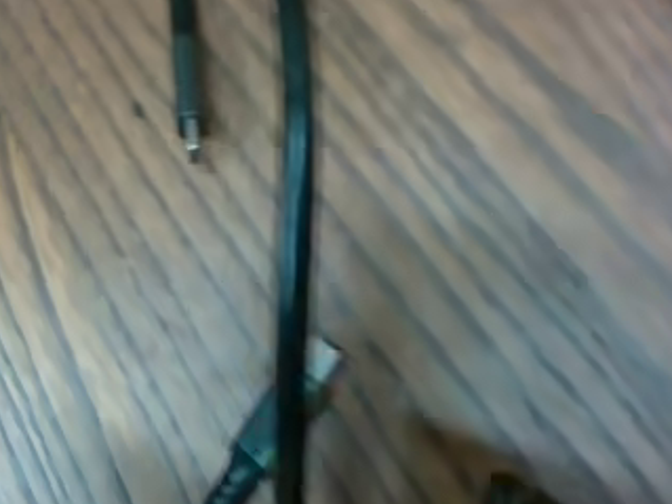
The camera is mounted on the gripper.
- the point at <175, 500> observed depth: 0.145 m.
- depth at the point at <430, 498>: 0.143 m.
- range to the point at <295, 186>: 0.153 m.
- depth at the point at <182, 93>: 0.154 m.
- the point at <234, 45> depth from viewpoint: 0.159 m.
